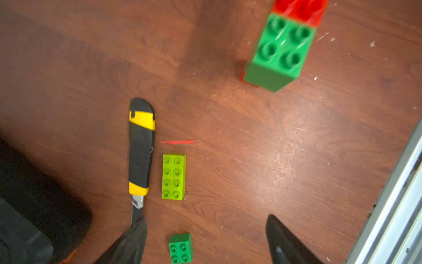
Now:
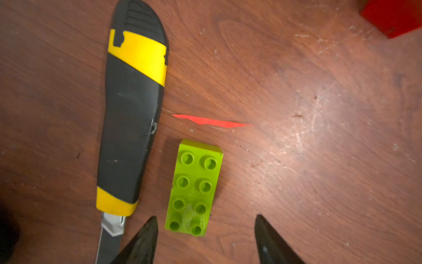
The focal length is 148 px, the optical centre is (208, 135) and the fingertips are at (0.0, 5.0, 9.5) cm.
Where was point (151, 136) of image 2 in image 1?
[151, 154]
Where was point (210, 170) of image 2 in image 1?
[179, 164]
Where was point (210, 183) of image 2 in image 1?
[179, 170]
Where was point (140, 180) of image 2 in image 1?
[148, 176]
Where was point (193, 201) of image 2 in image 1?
[173, 181]
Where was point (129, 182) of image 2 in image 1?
[143, 177]
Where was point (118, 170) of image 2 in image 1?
[137, 172]
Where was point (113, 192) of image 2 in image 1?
[136, 183]
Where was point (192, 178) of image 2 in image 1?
[171, 170]
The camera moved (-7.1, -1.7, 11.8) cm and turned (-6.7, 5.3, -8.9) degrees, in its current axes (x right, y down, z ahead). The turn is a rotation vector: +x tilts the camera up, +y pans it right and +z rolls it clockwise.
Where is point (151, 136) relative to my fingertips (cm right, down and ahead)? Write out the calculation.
Same point in image 1: (151, 154)
Lens distortion: small, but non-square pixels can throw off triangulation
Estimated depth ~ 10.9 cm
Right of the camera = (x - centre x) * depth / focal length = (151 - 208) * 10.9 / 148 = -4.2 cm
Down from the camera = (y - centre y) * depth / focal length = (136 - 135) * 10.9 / 148 = 0.1 cm
Offset = (right, down, depth) - fingertips = (-4.2, 0.1, 10.9) - (0.0, 5.0, 9.5) = (-4.2, -4.9, 1.4) cm
Between the fingers? no
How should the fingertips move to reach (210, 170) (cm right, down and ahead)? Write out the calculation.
Same point in image 1: (179, 164)
Lens distortion: small
Corrected for the turn = (179, 164) rotated by (6.7, -5.3, 8.9) degrees = (162, 141)
Disparity in x = 162 - 210 = -48 px
Pixels from centre = 162 - 208 = -46 px
Depth = (focal length * move right - pixels from centre * move ahead) / disparity = (148 * (-7.1) - (-46) * 11.8) / (-48) = (-1050.8 - (-542.8)) / (-48) = -508 / (-48) = 10.6 cm
Right of the camera ~ 0.2 cm
Down from the camera ~ 2.3 cm
Offset = (right, down, depth) - fingertips = (0.2, 2.3, 10.6) - (0.0, 5.0, 9.5) = (0.2, -2.7, 1.1) cm
Between the fingers? no
